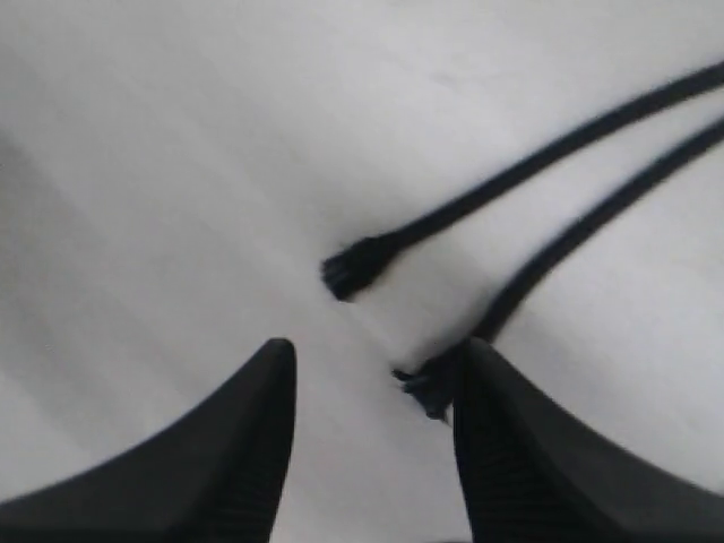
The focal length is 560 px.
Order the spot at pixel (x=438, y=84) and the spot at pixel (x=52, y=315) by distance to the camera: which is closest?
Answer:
the spot at pixel (x=438, y=84)
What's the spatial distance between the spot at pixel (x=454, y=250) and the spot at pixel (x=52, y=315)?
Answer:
0.149 metres
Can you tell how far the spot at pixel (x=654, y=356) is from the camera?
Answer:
0.176 metres
